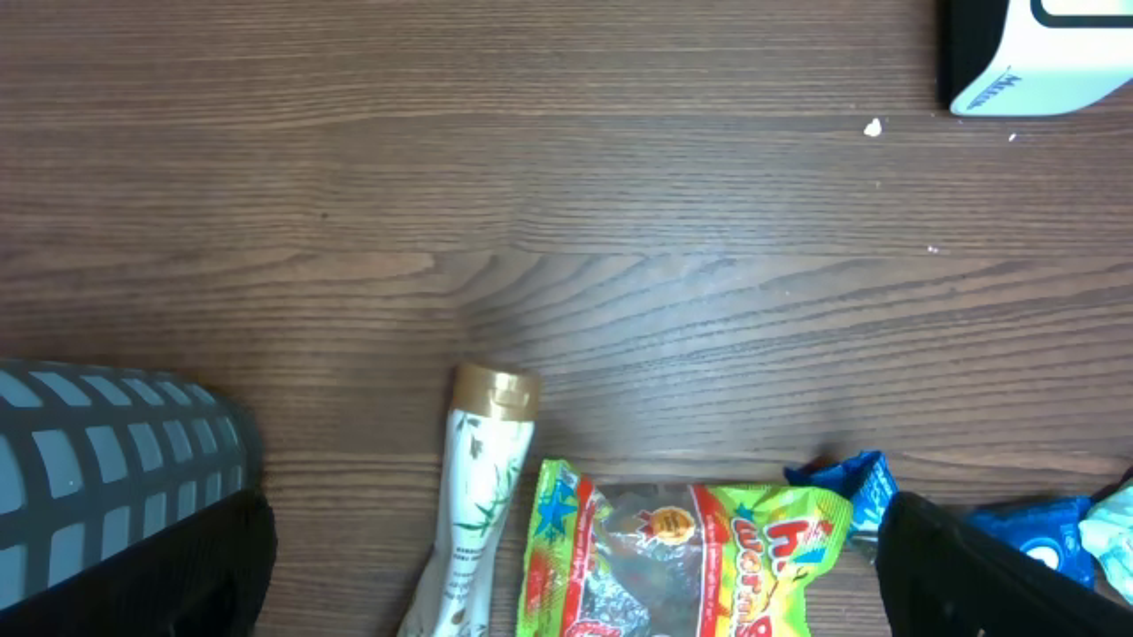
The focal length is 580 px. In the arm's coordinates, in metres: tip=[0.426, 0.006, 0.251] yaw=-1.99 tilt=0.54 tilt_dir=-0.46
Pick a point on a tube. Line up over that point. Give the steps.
Tube: pixel (473, 514)
Going straight down, the gripper lands at: (558, 411)
Gap right in the image ~ -0.044 m
Gap up in the image ~ -0.049 m
Image right, in the arm's axes = (cos(yaw), sin(yaw)) = (cos(-1.99), sin(-1.99)) = (-0.407, -0.913)
Image up, in the arm's axes = (-sin(yaw), cos(yaw)) = (0.913, -0.407)
Move = gap right * image right + gap up * image up = -0.044 * (-0.407, -0.913) + (-0.049) * (0.913, -0.407) = (-0.027, 0.060) m
Goal = tip + move = (0.426, 0.006) + (-0.027, 0.060) = (0.399, 0.066) m
Distance to move = sqrt((-0.027)**2 + 0.060**2) = 0.066 m
Lined up before the move (within 0.02 m)? 0.066 >= 0.02, so no
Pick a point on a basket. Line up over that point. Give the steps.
Basket: pixel (107, 441)
Going straight down, the gripper lands at: (558, 411)
Gap right in the image ~ -0.168 m
Gap up in the image ~ -0.002 m
Image right, in the arm's axes = (cos(yaw), sin(yaw)) = (cos(-1.99), sin(-1.99)) = (-0.407, -0.913)
Image up, in the arm's axes = (-sin(yaw), cos(yaw)) = (0.913, -0.407)
Move = gap right * image right + gap up * image up = -0.168 * (-0.407, -0.913) + (-0.002) * (0.913, -0.407) = (0.067, 0.154) m
Goal = tip + move = (0.426, 0.006) + (0.067, 0.154) = (0.493, 0.160) m
Distance to move = sqrt(0.067**2 + 0.154**2) = 0.168 m
Lined up before the move (within 0.02 m)? 0.168 >= 0.02, so no
